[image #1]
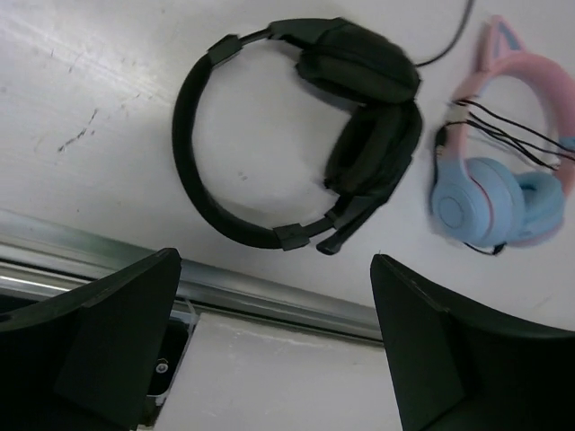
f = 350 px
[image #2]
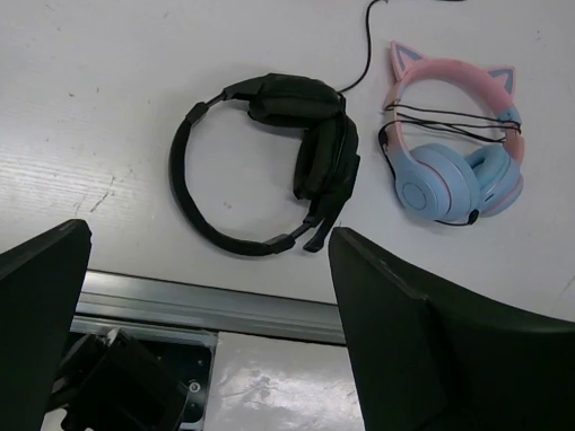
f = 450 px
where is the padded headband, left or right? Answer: Right
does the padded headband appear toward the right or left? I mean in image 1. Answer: Right
